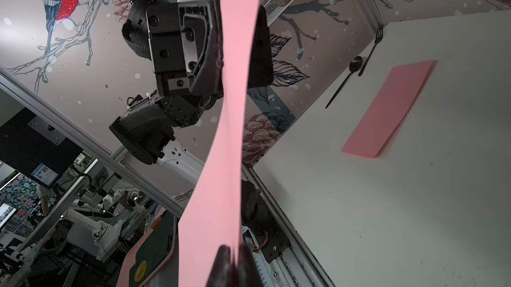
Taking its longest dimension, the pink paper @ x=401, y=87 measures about 0.302 m.
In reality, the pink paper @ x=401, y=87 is 0.094 m wide.
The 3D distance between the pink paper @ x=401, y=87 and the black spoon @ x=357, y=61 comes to 0.203 m.
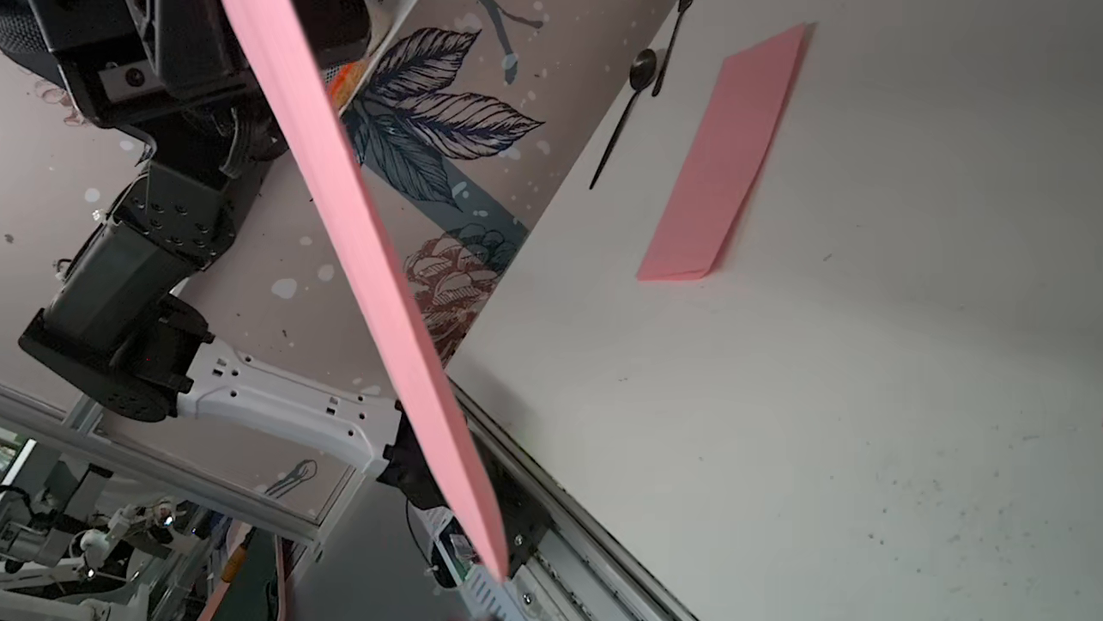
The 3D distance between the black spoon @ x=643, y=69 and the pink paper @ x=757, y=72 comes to 0.190 m.
